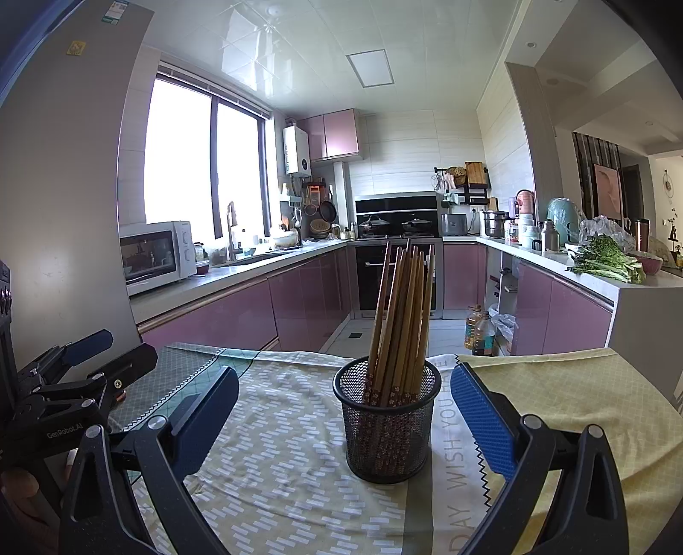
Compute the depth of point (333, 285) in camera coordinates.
approx. 2232 mm
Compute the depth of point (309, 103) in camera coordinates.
approx. 2138 mm
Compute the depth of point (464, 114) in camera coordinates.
approx. 2210 mm
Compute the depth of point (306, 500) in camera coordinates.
approx. 178 mm
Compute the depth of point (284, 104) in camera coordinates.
approx. 2069 mm
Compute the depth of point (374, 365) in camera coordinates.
approx. 236 mm
